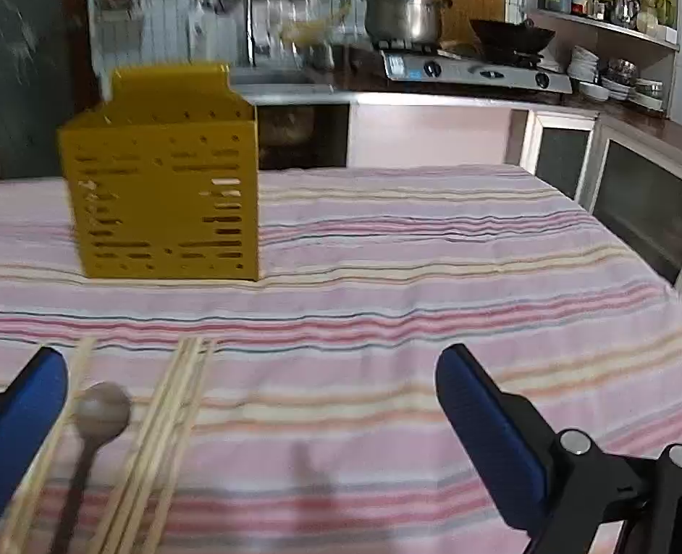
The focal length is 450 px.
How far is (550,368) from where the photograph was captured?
0.28 m

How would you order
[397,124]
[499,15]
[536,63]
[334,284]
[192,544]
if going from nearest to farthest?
[192,544] → [334,284] → [397,124] → [536,63] → [499,15]

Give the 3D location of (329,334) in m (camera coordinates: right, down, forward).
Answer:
(-0.007, 0.040, 0.308)

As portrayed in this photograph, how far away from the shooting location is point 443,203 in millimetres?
488

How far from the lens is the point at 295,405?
0.25m

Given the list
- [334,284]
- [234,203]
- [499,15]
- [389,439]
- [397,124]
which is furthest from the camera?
[499,15]

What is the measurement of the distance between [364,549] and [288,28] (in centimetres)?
153.9

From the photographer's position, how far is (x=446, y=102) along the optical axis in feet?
3.62

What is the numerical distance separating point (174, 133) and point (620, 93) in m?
1.92

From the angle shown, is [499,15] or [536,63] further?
[499,15]

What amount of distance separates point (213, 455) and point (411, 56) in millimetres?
1170

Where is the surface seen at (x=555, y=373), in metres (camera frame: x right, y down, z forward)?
(0.151, 0.069, 0.281)

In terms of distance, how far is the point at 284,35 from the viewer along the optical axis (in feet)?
4.48

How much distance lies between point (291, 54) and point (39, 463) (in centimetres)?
150.7

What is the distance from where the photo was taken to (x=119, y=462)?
0.20 m

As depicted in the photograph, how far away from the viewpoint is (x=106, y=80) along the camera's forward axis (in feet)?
4.39

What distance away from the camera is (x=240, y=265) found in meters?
0.35

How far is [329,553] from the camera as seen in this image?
17.9 cm

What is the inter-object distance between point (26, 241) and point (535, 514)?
458 mm

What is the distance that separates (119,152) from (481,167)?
477mm

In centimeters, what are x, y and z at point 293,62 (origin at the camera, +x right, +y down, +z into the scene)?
(-14.5, -74.0, 141.8)

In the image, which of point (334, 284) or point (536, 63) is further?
point (536, 63)

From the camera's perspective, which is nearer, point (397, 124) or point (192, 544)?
point (192, 544)
